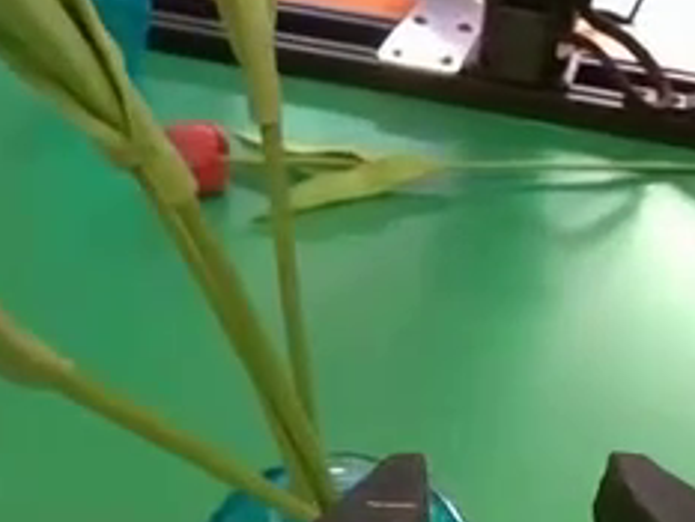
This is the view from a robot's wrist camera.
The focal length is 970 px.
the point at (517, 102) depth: 57.9 cm
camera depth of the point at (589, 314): 43.5 cm
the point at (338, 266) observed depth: 45.8 cm
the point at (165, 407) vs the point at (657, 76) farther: The point at (657, 76)
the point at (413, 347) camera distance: 41.3 cm
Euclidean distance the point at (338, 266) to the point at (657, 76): 25.3 cm
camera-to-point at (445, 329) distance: 42.3 cm
